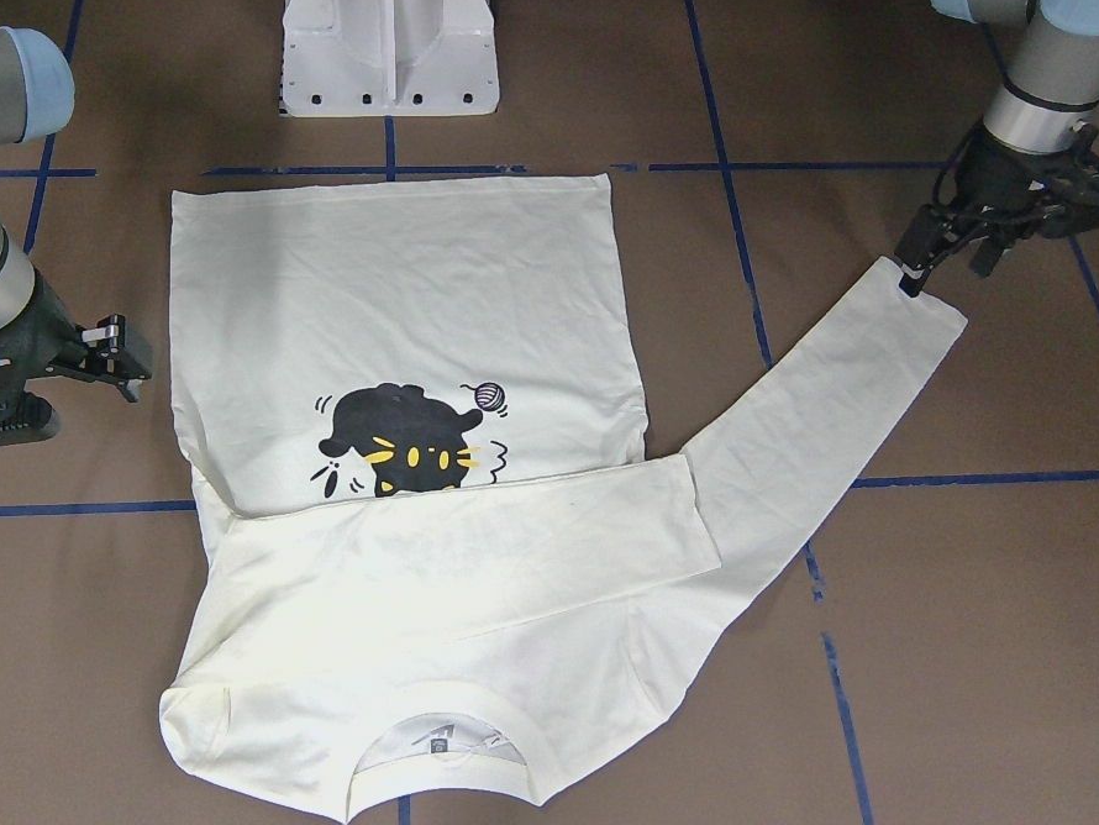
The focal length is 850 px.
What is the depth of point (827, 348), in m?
0.922
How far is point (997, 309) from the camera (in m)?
0.963
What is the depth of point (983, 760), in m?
0.758
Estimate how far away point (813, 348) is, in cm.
91.9
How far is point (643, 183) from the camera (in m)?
1.009
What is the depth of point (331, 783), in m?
0.718
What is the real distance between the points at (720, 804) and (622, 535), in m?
0.241
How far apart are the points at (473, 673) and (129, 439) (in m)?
0.405
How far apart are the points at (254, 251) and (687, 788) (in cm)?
68.1
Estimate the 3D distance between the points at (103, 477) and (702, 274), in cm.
67.1
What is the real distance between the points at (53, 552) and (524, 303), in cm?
53.0
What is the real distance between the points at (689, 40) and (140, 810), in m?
1.068
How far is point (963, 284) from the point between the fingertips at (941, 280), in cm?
12.4
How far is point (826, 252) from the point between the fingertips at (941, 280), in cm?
13.4
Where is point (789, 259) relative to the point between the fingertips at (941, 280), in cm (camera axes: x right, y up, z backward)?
-11.8, 3.6, -9.6
